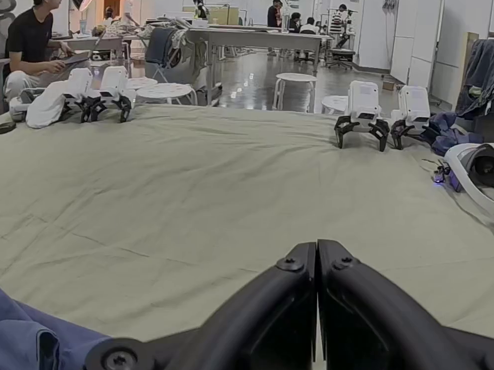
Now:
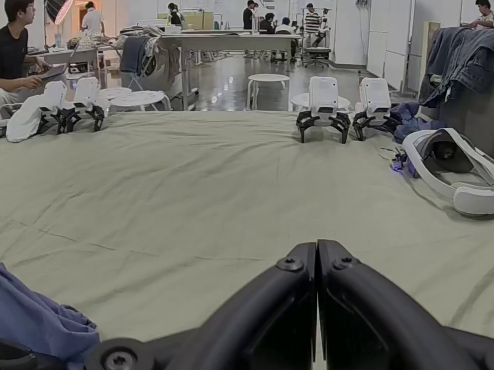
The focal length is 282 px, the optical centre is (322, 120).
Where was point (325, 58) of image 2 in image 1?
[348, 61]
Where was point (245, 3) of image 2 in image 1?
[270, 0]
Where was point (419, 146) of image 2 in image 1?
[464, 160]
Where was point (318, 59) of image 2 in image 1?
[342, 61]
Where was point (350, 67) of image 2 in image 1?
[374, 71]
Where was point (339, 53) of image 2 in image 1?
[363, 56]
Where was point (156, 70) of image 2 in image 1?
[181, 62]
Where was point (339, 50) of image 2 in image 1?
[363, 53]
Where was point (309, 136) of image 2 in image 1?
[347, 141]
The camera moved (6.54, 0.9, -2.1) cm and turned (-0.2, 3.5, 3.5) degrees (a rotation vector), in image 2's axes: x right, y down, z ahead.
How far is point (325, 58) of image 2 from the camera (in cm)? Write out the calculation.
Match in image 1: (348, 61)
Lens distortion: small
Without the rotation = (348, 61) rotated by (0.2, -3.5, -3.5) degrees = (327, 59)
Disparity in x = 327 - 325 = 2 px, too small to triangulate
Estimated depth ~ 680.6 cm
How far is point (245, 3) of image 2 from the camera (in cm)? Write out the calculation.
Match in image 1: (270, 0)
Lens distortion: too large to triangulate
Estimated depth ~ 695.8 cm
